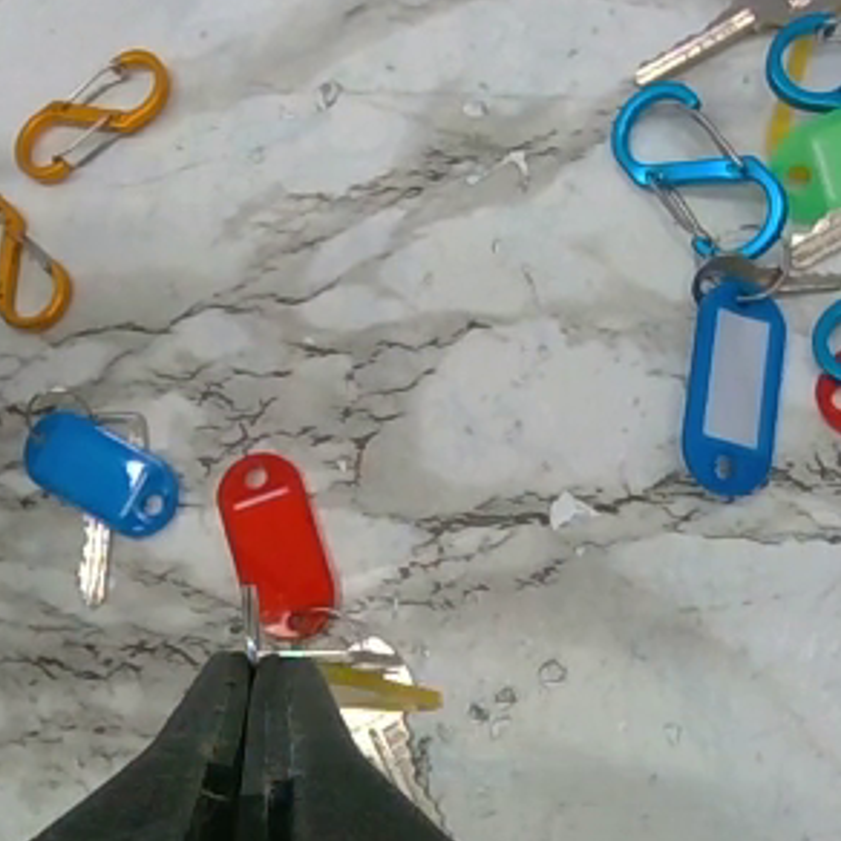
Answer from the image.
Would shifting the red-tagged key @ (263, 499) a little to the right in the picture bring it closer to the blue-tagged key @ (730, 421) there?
Yes
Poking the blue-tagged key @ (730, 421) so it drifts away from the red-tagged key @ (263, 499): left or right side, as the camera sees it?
Left
